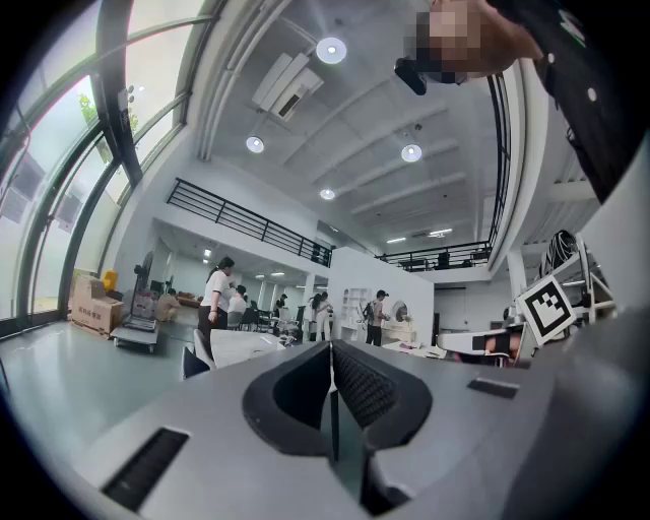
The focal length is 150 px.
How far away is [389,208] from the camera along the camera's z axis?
681.4 centimetres

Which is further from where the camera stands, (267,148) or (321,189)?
(321,189)

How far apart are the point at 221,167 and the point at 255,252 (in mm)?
3078

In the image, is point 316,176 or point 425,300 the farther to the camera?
point 316,176

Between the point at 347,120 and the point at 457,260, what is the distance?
6529 millimetres

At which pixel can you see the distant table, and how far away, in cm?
(249, 345), 103.5 cm

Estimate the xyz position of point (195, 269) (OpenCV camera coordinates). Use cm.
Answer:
(-629.8, 32.2, 594.0)

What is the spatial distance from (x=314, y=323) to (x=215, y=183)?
5.215 metres

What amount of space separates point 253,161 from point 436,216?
27.483 ft

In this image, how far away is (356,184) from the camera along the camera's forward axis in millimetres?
5778

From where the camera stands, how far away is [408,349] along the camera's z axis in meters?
1.493

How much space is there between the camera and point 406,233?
828.9cm

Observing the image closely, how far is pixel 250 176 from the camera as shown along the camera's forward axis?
455.1cm

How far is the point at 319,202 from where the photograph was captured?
6.472 meters

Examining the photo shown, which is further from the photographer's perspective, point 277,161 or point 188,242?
point 277,161

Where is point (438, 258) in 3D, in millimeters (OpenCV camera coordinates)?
(4421, -178, 5414)

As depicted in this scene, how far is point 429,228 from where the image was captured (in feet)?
24.475

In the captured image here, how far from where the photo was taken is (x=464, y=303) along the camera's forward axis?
4337 mm
